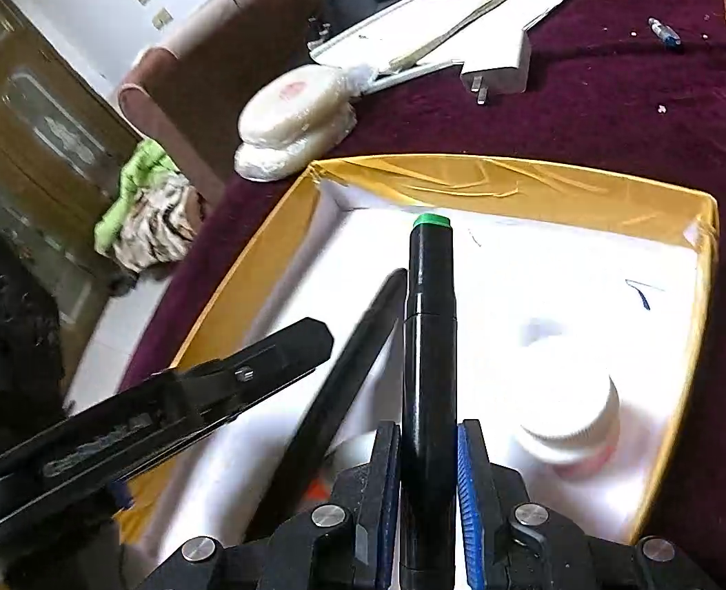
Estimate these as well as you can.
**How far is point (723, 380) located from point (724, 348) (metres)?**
My estimate is 0.014 m.

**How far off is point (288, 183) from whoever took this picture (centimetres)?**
The camera is 34.4 cm from point (288, 183).

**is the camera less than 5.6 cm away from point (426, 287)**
Nope

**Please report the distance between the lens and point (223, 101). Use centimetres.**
Approximately 120.1 cm.

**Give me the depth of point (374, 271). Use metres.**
Estimated at 0.229 m.

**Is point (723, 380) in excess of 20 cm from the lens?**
Nope

